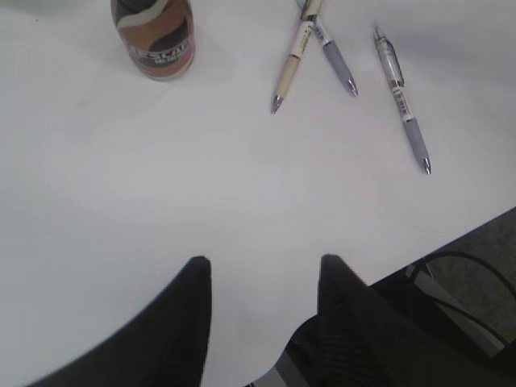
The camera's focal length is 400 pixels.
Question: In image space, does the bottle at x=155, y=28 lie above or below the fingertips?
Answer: The bottle at x=155, y=28 appears above the fingertips in the picture.

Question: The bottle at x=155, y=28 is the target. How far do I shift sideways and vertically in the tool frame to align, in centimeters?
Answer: Move 7.4 centimeters left and 7.2 centimeters up.

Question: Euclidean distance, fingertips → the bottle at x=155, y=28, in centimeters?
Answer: About 21.6 centimeters straight-line.

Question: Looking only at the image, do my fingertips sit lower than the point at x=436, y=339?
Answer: No.

